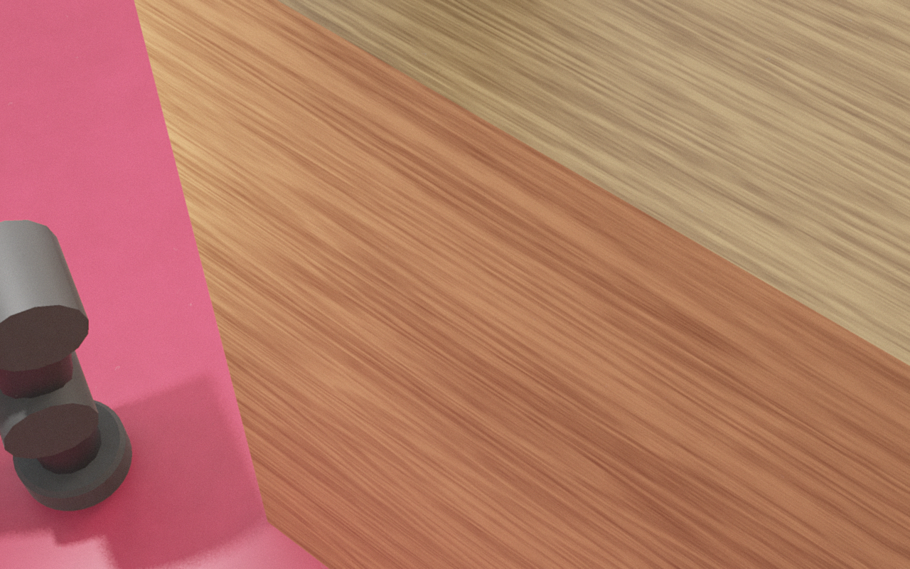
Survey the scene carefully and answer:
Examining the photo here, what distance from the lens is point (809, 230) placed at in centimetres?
35.1

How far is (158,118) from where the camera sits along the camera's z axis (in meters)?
1.17

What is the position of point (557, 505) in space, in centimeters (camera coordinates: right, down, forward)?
(5.0, 10.7, 54.8)

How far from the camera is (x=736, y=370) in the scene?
0.38m

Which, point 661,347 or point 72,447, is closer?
point 661,347

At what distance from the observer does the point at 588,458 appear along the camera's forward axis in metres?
0.49

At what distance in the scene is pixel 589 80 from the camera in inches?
15.05

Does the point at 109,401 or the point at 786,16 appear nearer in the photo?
the point at 786,16

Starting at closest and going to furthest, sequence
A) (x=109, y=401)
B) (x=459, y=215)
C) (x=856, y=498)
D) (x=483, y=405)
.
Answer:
(x=856, y=498)
(x=459, y=215)
(x=483, y=405)
(x=109, y=401)

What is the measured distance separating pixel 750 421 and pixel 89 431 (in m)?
0.60

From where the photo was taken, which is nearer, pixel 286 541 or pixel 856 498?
pixel 856 498

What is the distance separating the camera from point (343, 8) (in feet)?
1.30

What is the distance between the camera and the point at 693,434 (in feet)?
1.39

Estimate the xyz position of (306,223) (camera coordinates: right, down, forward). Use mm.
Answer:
(-67, -27, 506)

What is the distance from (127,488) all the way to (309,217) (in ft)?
1.75

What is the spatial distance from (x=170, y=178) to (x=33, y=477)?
0.35 metres

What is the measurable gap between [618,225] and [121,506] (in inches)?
27.28

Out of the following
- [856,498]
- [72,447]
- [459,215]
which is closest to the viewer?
[856,498]

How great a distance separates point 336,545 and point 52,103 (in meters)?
0.60

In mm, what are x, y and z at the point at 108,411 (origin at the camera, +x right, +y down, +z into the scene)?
(-292, 107, 947)

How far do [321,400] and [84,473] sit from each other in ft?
1.17

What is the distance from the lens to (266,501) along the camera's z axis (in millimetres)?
890

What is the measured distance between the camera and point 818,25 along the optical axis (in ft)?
1.32
